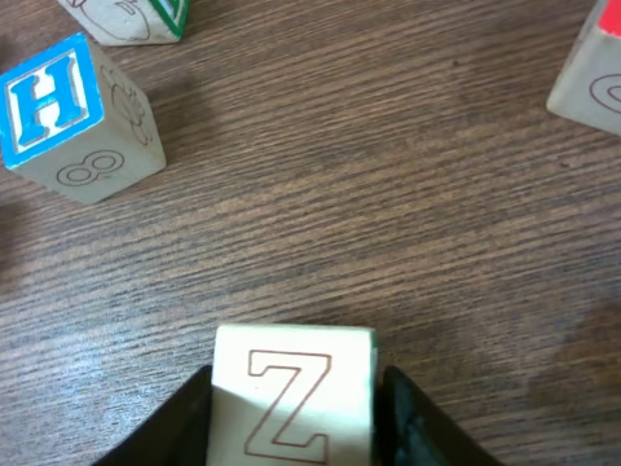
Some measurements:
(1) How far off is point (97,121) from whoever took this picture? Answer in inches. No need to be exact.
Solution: 4 inches
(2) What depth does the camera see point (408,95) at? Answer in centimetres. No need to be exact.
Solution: 12 centimetres
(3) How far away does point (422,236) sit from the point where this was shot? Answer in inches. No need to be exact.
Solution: 4 inches
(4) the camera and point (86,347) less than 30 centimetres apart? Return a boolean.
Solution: True
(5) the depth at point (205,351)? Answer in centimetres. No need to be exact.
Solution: 11 centimetres
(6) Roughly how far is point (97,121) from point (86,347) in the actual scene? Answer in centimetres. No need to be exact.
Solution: 7 centimetres
